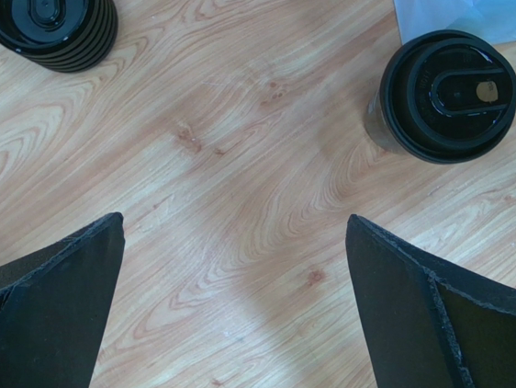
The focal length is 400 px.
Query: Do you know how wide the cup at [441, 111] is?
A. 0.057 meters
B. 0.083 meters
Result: B
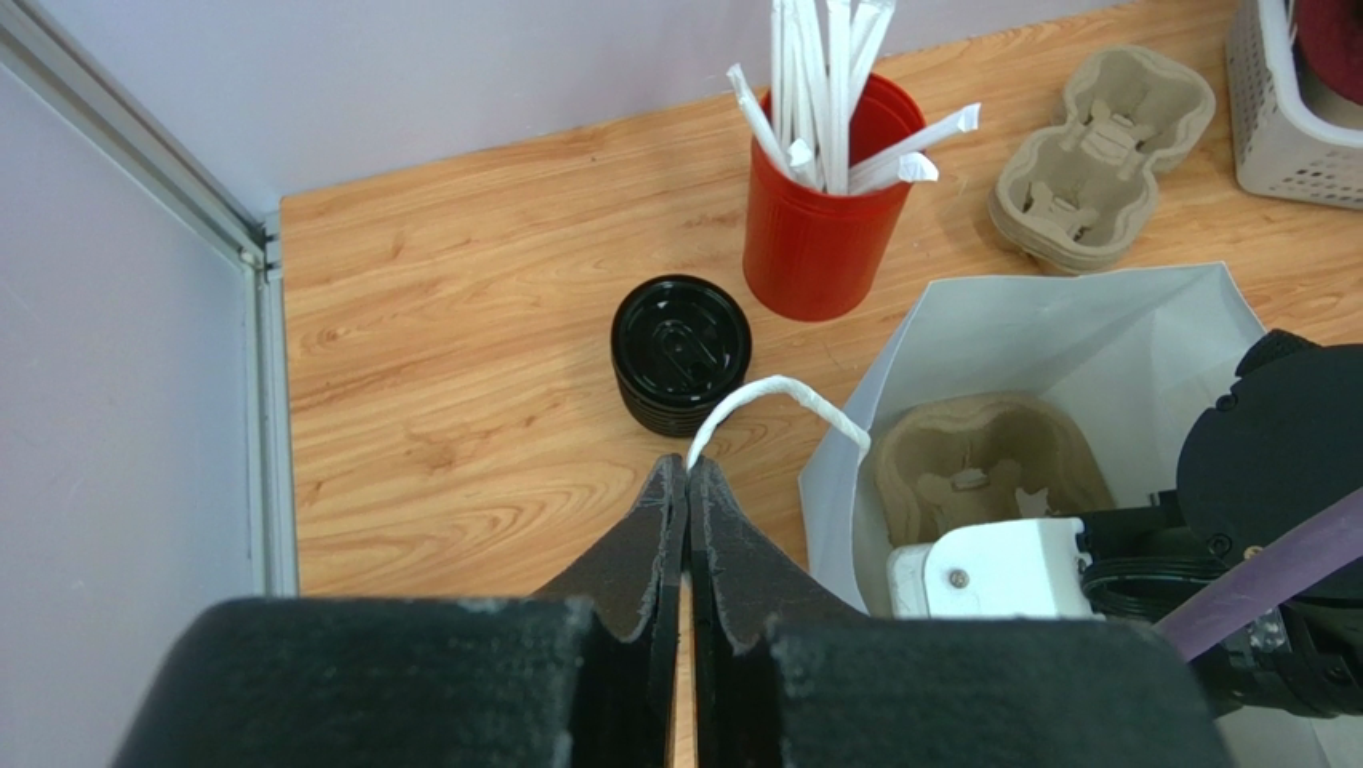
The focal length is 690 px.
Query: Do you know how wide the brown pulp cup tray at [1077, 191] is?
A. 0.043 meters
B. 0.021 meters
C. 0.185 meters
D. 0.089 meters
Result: D
